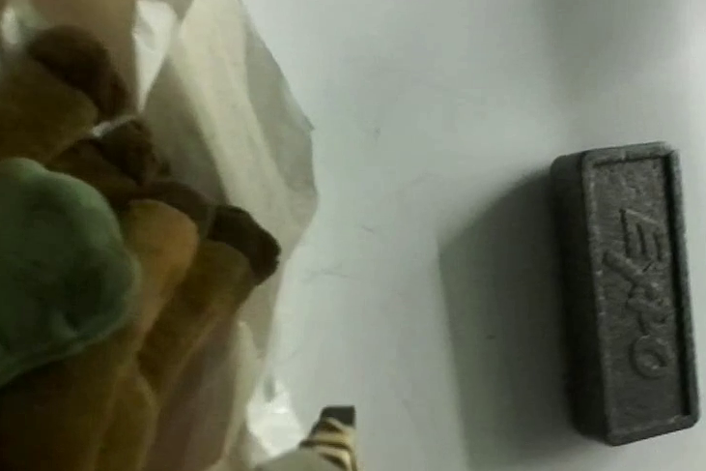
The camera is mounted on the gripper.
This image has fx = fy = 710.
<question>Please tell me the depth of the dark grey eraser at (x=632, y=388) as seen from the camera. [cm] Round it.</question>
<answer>31 centimeters</answer>
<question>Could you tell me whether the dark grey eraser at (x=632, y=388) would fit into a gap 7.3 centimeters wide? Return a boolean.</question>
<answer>true</answer>
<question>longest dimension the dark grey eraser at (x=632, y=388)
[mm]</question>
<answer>125 millimeters</answer>
